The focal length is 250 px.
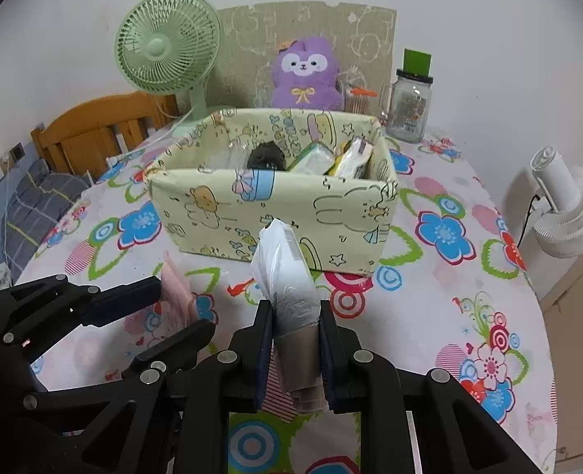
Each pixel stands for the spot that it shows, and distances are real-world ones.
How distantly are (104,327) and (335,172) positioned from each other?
260 millimetres

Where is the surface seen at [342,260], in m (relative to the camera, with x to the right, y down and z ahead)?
(0.041, 0.019, 0.200)

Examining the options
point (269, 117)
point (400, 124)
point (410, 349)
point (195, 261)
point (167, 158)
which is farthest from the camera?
point (400, 124)

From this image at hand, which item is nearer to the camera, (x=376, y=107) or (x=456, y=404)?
(x=456, y=404)

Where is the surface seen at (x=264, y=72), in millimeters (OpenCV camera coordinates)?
(-66, -395, 511)

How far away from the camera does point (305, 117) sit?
26.5cm

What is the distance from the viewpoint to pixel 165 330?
0.602 feet

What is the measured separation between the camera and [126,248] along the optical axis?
0.828ft

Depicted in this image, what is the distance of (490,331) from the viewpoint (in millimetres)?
165

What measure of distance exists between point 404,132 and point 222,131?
1.104 ft

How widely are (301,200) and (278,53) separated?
1.664 feet

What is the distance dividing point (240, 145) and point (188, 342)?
0.254 metres

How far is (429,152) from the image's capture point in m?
0.404

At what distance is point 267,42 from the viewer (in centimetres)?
45.4

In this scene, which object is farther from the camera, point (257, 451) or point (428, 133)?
point (428, 133)

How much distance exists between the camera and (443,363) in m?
0.154

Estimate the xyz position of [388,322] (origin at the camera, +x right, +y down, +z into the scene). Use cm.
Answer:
(7.8, 6.9, 18.5)

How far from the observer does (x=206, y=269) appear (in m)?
0.229

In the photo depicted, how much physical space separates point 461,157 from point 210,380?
1.753 ft

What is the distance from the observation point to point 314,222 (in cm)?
17.8

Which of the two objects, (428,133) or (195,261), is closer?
(195,261)

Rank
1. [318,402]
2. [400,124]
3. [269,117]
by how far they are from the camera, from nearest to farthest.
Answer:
1. [318,402]
2. [269,117]
3. [400,124]

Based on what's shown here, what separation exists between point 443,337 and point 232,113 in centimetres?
32.1
